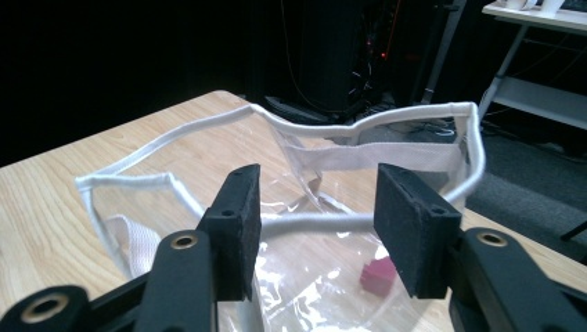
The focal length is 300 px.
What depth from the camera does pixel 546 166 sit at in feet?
5.234

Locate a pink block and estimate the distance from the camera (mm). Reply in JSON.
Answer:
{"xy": [378, 275], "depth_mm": 297}

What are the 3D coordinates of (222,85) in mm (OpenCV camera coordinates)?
(-387, -443, 1641)

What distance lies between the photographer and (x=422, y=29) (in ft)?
4.823

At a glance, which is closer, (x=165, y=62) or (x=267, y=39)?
(x=165, y=62)

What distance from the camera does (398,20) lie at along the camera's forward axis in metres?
1.772

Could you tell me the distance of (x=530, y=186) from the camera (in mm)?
1461

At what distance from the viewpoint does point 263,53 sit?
157.9 centimetres

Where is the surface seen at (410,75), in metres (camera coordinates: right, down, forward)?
(0.642, -0.498, 1.642)

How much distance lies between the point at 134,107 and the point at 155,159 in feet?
3.381

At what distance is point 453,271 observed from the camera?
0.069m

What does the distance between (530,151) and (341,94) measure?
3.733 feet

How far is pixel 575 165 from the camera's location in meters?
1.615

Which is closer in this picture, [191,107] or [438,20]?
[191,107]

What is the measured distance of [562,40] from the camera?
1.424 m

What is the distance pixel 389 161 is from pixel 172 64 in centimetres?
135.1

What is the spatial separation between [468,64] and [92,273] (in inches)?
79.11

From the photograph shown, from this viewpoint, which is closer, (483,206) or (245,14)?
(483,206)
